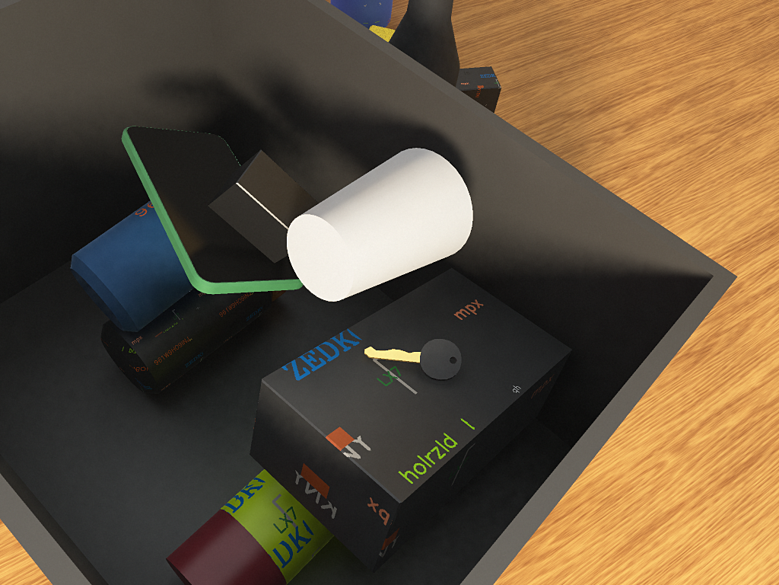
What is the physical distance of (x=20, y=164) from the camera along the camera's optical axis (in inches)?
18.82

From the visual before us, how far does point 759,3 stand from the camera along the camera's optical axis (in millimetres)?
894

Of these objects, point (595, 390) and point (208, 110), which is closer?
point (595, 390)

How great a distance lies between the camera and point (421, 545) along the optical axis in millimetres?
474

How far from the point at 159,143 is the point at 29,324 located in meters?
0.194

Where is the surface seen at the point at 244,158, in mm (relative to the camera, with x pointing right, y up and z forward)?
(-124, 115, 616)

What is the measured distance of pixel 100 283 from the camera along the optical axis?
1.396 ft

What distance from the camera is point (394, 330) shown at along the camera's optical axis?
420mm

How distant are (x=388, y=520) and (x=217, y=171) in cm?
23.8

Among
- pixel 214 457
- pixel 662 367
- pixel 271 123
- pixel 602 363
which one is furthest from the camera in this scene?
pixel 271 123

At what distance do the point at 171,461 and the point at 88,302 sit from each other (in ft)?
0.490

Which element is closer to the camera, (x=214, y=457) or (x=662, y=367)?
(x=662, y=367)

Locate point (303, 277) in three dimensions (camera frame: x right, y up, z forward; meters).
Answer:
(-0.044, 0.008, 0.372)

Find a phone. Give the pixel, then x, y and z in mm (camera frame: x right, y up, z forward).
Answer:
(187, 218), at (-113, 42, 402)

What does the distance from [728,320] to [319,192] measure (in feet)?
1.183

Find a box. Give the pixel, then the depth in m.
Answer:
(399, 419), 0.368 m

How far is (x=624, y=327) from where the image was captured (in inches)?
16.17

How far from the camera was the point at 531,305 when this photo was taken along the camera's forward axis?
1.507ft

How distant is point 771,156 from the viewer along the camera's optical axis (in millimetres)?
734
